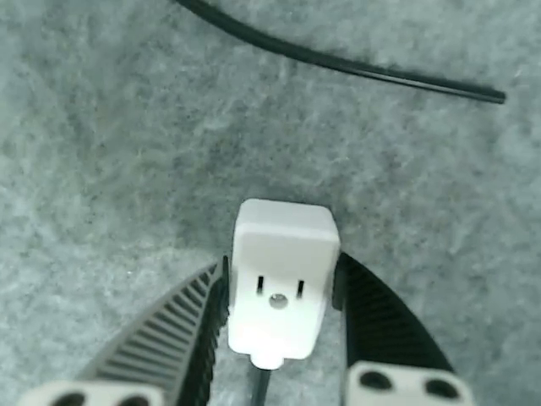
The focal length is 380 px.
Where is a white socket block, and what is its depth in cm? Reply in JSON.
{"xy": [286, 243], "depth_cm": 10.6}
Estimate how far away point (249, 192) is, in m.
0.126
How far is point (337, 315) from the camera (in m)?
0.140
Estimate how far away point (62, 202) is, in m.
0.129
